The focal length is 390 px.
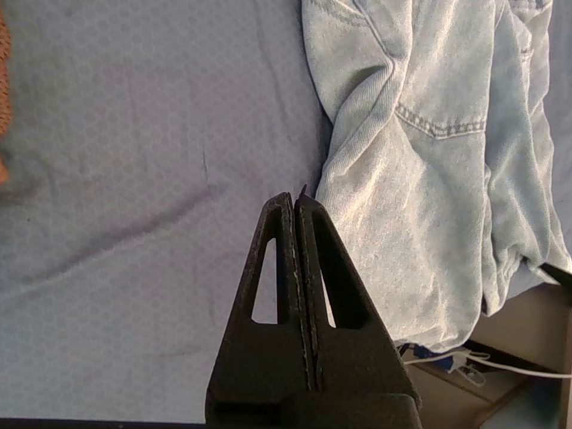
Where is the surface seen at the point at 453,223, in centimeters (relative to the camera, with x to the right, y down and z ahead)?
(16.6, 0.9, 39.7)

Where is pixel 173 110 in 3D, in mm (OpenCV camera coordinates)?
(-74, -68, 249)

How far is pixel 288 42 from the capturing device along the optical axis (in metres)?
0.298

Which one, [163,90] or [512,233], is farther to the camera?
[512,233]

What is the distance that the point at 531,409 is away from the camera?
114.1cm

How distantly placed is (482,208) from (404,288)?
109 millimetres

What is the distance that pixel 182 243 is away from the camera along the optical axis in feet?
0.863

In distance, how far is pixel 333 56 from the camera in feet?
0.989

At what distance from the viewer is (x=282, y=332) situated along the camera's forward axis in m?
0.081

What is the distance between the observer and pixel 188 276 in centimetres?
26.9

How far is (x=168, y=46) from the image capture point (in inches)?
9.55

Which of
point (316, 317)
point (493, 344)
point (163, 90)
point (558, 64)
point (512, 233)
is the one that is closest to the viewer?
point (316, 317)

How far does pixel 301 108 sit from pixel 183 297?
0.173 m

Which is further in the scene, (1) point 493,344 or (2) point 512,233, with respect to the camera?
(1) point 493,344

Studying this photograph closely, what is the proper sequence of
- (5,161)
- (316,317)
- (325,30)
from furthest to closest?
(325,30)
(5,161)
(316,317)

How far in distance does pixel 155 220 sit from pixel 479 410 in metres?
1.288

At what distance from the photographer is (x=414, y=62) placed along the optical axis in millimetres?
360

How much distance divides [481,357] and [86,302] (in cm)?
133.3

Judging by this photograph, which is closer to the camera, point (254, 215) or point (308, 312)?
point (308, 312)

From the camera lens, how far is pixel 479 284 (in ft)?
1.350

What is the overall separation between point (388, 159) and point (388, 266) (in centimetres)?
9.7

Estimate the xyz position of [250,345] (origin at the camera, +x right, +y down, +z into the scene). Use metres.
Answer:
(-0.007, 0.026, 0.078)

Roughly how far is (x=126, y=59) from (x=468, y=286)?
37.8cm
